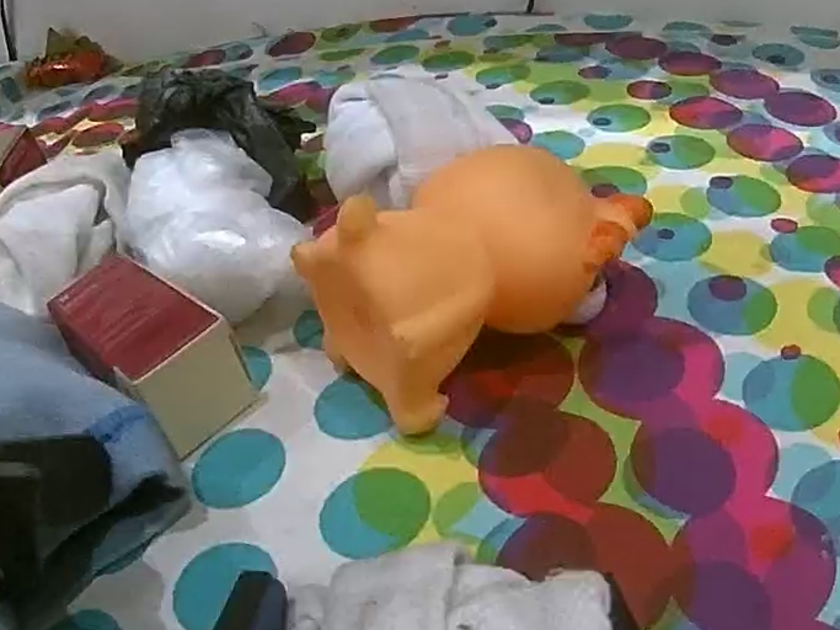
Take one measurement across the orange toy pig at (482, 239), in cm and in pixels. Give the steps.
True size ≈ 7.5 cm
Opposite edges: (334, 359), (571, 169)
Size in pixels = sqrt((571 - 334)^2 + (359 - 169)^2) = 304 px
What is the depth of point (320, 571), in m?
0.158
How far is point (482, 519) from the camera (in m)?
0.160
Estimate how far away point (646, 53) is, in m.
0.310
